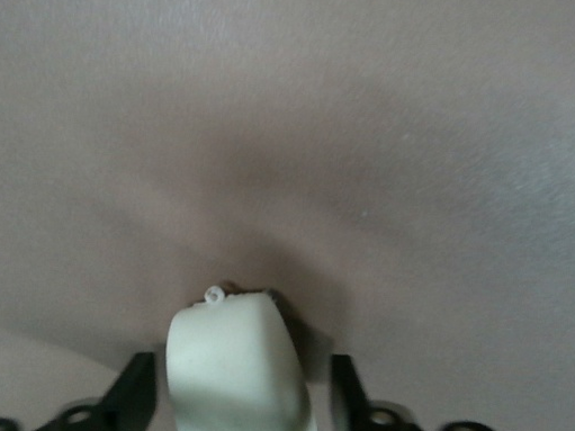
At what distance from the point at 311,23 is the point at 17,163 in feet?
0.33

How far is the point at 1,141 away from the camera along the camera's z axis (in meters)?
0.13

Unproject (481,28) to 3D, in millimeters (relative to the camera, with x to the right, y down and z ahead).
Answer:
(55, -53, 126)

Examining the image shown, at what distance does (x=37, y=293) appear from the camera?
14.9cm

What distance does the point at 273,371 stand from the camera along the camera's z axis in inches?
4.64

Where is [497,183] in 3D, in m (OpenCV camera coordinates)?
(0.066, -0.010, 0.140)

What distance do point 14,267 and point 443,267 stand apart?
0.483ft

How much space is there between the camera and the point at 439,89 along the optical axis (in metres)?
0.13

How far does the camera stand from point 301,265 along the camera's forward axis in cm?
14.7

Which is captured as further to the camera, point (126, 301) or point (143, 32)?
point (126, 301)

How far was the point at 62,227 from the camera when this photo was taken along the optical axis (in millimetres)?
141

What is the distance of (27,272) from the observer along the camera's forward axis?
0.15 metres

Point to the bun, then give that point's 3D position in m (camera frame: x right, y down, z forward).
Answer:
[237, 402], at (-0.013, 0.050, 0.115)

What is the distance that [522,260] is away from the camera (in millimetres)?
149

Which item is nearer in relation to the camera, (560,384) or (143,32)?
(143,32)

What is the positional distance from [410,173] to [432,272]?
1.42 inches

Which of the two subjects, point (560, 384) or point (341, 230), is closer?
point (341, 230)

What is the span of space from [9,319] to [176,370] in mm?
76
